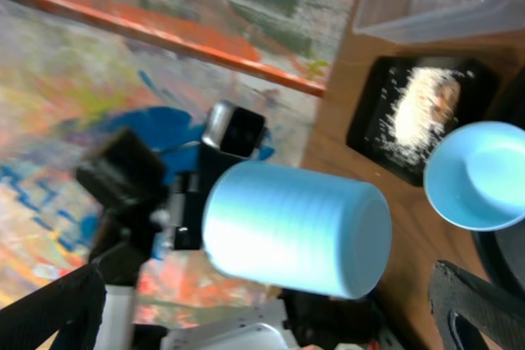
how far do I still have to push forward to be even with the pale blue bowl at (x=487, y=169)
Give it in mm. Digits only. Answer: 274
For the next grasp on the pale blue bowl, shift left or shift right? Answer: right
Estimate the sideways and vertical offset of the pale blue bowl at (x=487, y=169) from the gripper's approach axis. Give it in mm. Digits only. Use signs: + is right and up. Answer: 261, -83
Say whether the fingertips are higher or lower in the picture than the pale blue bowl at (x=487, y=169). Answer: lower
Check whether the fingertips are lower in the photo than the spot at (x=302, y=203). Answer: yes
